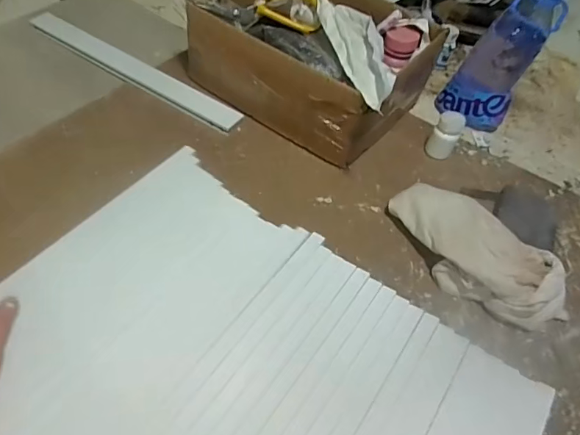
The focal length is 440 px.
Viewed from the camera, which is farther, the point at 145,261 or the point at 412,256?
the point at 412,256

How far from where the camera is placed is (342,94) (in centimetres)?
54.9

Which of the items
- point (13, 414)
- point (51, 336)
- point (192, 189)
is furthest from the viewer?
point (192, 189)

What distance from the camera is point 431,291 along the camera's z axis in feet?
1.721

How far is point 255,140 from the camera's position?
25.47 inches

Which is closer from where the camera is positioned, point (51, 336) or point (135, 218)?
point (51, 336)

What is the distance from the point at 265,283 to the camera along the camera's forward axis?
45.7 centimetres

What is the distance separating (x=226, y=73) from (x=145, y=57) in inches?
7.89

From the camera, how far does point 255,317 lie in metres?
0.432

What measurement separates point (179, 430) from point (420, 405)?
21.1cm

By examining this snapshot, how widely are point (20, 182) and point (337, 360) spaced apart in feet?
1.443

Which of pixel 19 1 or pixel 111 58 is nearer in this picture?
pixel 111 58

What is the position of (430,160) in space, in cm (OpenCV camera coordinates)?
(20.8, -8.5, 67.3)

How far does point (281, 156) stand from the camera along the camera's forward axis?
631 millimetres

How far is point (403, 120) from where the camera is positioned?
0.716 metres

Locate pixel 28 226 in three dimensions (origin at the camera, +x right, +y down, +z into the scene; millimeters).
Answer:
(-310, 11, 498)

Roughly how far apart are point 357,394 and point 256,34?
1.531 feet

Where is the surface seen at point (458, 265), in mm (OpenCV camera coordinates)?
(186, 54, 505)

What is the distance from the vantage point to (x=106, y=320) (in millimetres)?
411

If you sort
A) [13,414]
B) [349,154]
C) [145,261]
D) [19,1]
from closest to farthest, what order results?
[13,414]
[145,261]
[349,154]
[19,1]

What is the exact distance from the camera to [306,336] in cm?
42.3

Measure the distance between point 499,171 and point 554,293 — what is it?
0.238m

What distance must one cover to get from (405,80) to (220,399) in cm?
49.2
